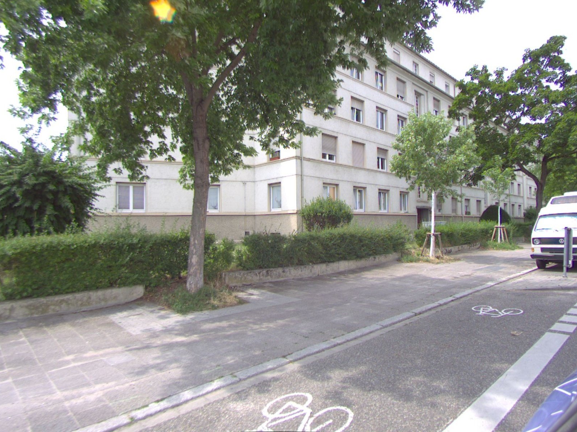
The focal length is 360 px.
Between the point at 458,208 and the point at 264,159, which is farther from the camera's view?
the point at 458,208

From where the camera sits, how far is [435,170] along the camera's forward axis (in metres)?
14.2

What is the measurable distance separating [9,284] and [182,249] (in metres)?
3.07

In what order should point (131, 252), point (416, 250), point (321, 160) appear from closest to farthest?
point (131, 252) → point (416, 250) → point (321, 160)

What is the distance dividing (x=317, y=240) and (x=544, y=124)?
22.0 metres

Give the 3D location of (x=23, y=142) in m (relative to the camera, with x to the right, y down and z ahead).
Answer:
(-6.33, -1.70, 8.40)

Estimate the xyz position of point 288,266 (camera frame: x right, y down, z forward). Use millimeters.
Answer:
(9, 1342, 9958)

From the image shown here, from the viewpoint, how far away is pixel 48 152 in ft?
31.3

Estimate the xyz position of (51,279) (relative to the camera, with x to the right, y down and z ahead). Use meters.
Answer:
(-4.10, 1.06, 6.10)

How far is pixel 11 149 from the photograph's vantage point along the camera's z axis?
10382 mm

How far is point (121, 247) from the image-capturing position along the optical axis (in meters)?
6.88

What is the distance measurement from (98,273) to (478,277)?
375 inches

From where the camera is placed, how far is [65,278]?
20.5 ft

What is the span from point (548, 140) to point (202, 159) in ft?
78.4

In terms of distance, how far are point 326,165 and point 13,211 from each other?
54.7 feet

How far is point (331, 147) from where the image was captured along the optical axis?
23.0m

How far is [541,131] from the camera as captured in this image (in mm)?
24257

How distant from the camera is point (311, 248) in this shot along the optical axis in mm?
10700

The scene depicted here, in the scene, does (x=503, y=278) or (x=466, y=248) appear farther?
(x=466, y=248)

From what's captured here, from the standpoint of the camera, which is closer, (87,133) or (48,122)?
(48,122)

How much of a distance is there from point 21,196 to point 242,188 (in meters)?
14.8

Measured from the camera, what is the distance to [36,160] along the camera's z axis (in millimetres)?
9254

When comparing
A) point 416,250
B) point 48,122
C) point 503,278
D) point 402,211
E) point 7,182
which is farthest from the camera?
point 402,211
